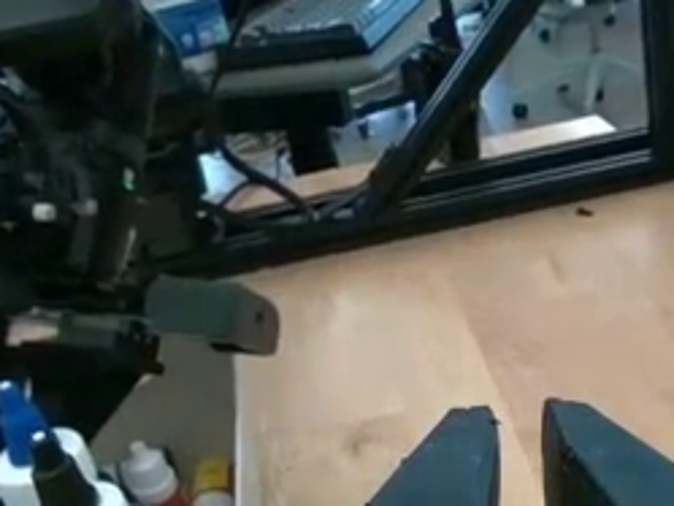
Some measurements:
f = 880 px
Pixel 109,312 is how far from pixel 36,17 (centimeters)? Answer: approx 10.4 cm
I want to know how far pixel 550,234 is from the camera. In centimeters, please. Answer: The depth is 56.3 cm.
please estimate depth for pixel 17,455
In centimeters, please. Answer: It's about 26.2 cm away.
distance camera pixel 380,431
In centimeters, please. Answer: That's 41.1 cm.
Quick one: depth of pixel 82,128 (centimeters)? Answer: Close to 32.2 cm.
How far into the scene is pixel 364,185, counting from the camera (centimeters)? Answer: Close to 65.8 cm.
